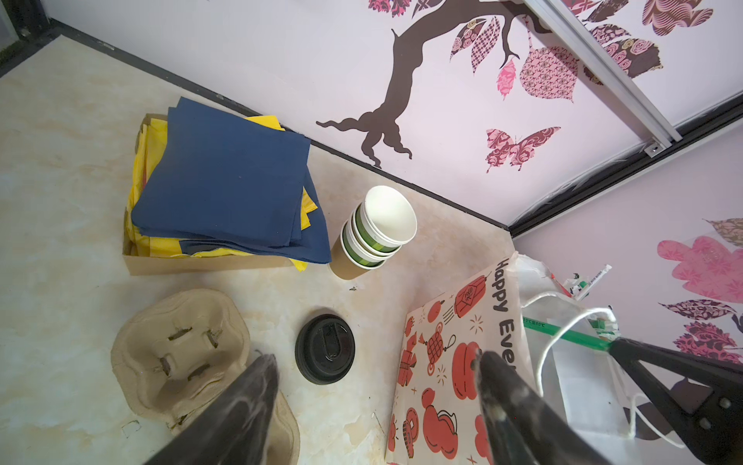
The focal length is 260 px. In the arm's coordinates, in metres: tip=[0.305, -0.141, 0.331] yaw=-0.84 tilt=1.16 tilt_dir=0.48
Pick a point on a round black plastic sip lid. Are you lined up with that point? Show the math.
Round black plastic sip lid: at (326, 346)
Where the gripper would land if lowered straight down: (244, 409)
Offset right in the image ~ 0.087 m
Offset up in the image ~ 0.070 m
Image right, in the arm's axes = (cos(yaw), sin(yaw)) = (cos(-0.84), sin(-0.84)) = (0.667, -0.745)
Image up, in the arm's axes = (-sin(yaw), cos(yaw)) = (0.745, 0.667)
Move = offset right * image right + offset up * image up = 0.087 * (0.667, -0.745) + 0.070 * (0.745, 0.667) = (0.110, -0.018) m
Target = tip + move = (0.305, -0.141) + (0.110, -0.018) = (0.415, -0.159) m
Length of the move = sqrt(0.110**2 + (-0.018)**2) = 0.111 m
Lined up (within 0.02 m)? 0.111 >= 0.02, so no
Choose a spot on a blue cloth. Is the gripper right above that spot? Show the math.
Blue cloth: at (225, 183)
Where the gripper would land if lowered straight down: (244, 409)
Offset right in the image ~ -0.104 m
Offset up in the image ~ 0.261 m
Image right, in the arm's axes = (cos(yaw), sin(yaw)) = (cos(-0.84), sin(-0.84)) = (0.667, -0.745)
Image up, in the arm's axes = (-sin(yaw), cos(yaw)) = (0.745, 0.667)
Move = offset right * image right + offset up * image up = -0.104 * (0.667, -0.745) + 0.261 * (0.745, 0.667) = (0.125, 0.252) m
Target = tip + move = (0.305, -0.141) + (0.125, 0.252) = (0.430, 0.111) m
Length of the move = sqrt(0.125**2 + 0.252**2) = 0.281 m
Lined up (within 0.02 m)? 0.281 >= 0.02, so no
